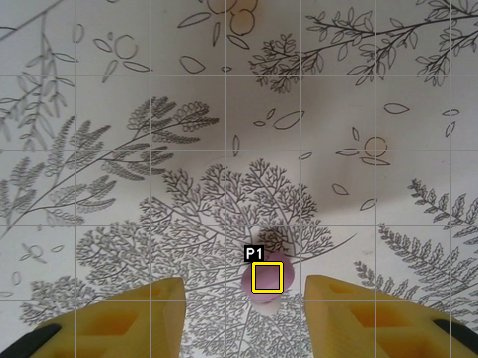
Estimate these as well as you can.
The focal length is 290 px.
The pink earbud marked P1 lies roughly 16 mm from the fingertips.
